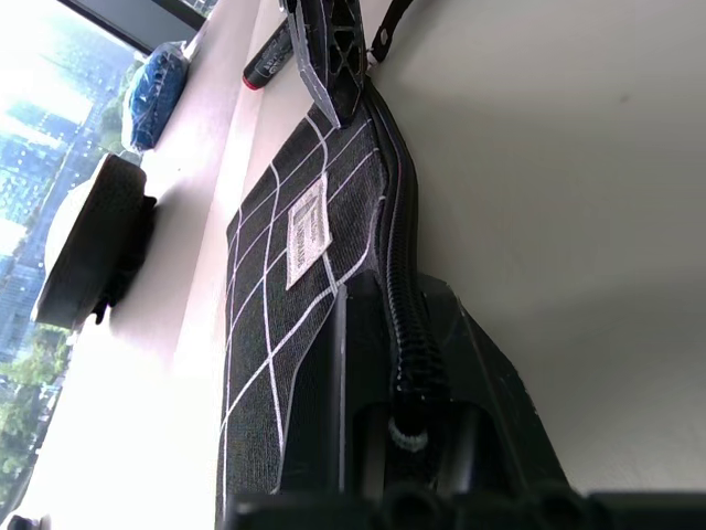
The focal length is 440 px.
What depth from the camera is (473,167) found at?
4.84 inches

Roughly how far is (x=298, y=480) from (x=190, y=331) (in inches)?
8.85

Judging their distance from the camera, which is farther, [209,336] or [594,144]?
[209,336]

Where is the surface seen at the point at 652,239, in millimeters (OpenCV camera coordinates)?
(57, -6, 81)

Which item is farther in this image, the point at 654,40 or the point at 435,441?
the point at 654,40

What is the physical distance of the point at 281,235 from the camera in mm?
172

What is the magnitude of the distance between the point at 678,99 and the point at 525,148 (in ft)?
0.11

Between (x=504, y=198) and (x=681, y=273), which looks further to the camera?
(x=504, y=198)

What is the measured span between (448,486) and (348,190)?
101mm

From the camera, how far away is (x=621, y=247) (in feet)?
0.28

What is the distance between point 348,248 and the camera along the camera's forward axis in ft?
0.42

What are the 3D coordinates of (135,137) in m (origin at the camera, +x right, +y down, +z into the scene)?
(-0.279, -0.172, 0.557)

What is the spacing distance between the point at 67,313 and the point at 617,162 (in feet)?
1.53

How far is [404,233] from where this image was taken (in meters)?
0.11

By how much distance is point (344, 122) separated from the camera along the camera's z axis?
17.5 centimetres

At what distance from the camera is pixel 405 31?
7.13 inches

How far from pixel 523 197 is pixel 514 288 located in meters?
0.02

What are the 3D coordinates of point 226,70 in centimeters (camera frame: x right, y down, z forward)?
(-13.2, -21.3, 45.8)

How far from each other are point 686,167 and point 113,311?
1.747ft

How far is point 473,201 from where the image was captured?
0.12 m

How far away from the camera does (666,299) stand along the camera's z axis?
7.6cm

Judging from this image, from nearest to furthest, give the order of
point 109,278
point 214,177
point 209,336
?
1. point 209,336
2. point 214,177
3. point 109,278

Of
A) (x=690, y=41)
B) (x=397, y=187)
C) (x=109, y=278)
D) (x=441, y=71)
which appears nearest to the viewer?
(x=690, y=41)
